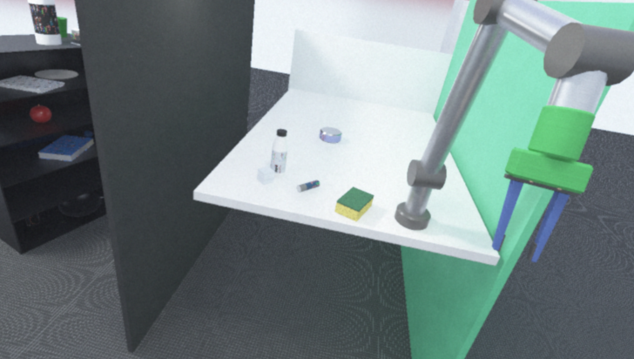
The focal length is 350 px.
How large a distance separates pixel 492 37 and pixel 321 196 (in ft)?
1.787

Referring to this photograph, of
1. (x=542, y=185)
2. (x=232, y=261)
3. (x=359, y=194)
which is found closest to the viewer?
(x=542, y=185)

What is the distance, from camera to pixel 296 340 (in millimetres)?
1413

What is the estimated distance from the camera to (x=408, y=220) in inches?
34.91

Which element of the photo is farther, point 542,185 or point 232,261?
point 232,261

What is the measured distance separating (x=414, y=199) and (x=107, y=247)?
1.515m

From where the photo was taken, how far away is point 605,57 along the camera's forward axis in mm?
424

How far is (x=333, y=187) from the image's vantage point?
1028 mm

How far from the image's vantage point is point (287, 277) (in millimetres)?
1701

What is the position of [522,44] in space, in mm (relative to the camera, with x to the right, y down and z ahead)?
(572, -379, 1003)

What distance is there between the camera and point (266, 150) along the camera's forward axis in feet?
3.885

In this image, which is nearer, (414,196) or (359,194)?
(414,196)

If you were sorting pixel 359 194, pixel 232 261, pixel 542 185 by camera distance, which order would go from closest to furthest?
1. pixel 542 185
2. pixel 359 194
3. pixel 232 261

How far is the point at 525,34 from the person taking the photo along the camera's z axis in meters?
0.531

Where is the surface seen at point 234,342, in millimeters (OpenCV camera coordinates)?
(-317, 627, 1358)

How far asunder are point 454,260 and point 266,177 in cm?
68.6

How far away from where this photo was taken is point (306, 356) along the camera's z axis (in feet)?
4.455

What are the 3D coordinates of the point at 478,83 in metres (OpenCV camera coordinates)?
(0.308, -0.184, 0.684)

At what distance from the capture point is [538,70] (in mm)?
881

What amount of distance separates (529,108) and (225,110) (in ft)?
4.118

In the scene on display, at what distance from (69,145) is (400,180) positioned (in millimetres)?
1621

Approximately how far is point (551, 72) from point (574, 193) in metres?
0.161
